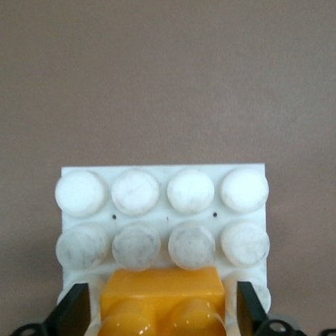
**How much should the hand move up or down, in its own frame, to line up with the yellow block seen at (x=163, y=315), in cm? Digits only. Positive means up.**
-0.1

